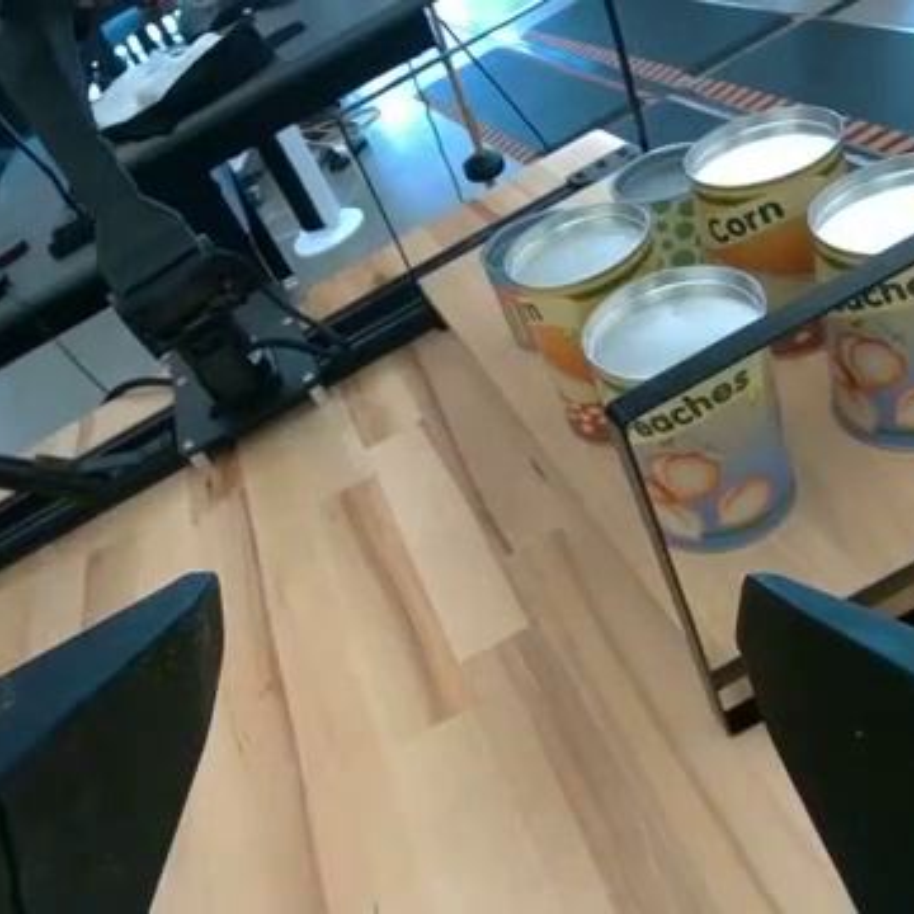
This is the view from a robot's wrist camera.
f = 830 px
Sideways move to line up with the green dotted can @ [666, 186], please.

That's 12.1 cm to the right.

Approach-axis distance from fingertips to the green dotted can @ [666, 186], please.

Around 35.8 cm to go.

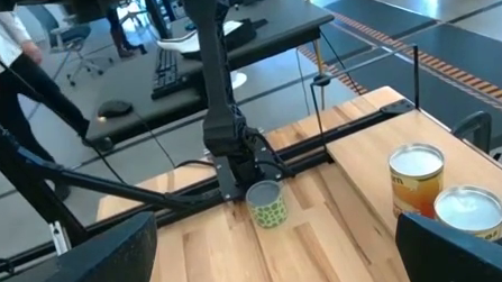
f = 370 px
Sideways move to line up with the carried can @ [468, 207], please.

That's 23.7 cm to the right.

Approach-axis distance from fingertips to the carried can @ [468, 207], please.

Around 26.4 cm to go.

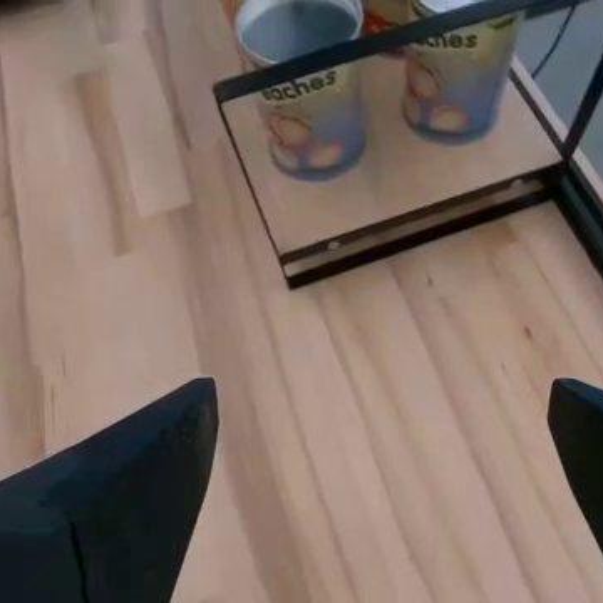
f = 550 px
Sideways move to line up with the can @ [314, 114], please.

That's 2.5 cm to the left.

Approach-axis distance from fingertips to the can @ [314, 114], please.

Around 23.1 cm to go.

